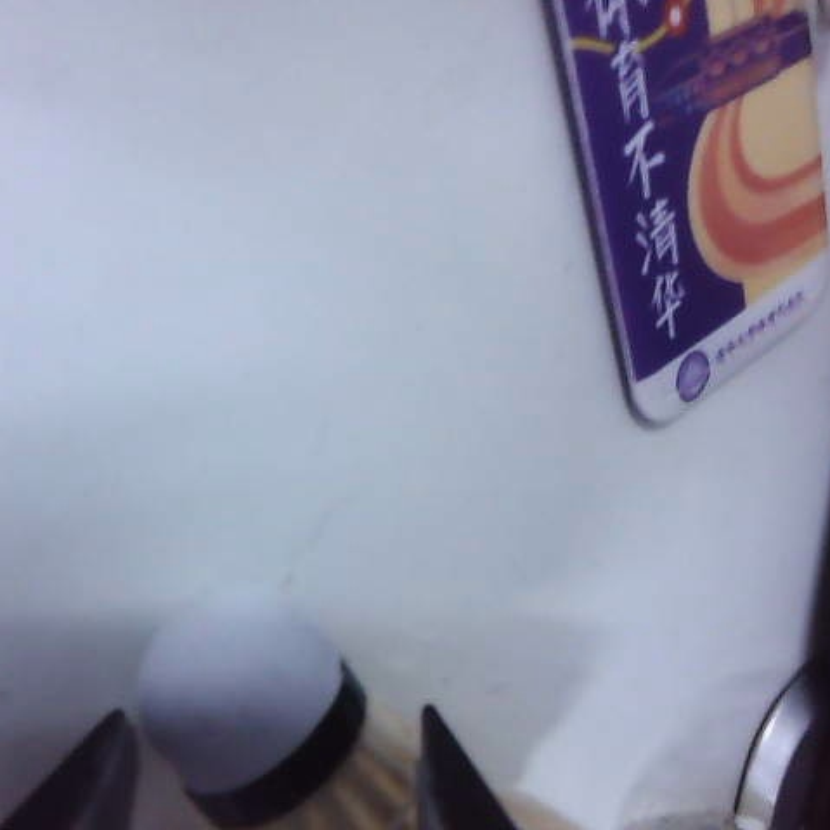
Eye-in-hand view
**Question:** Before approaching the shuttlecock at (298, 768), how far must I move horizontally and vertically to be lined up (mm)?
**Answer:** right 2 and down 7

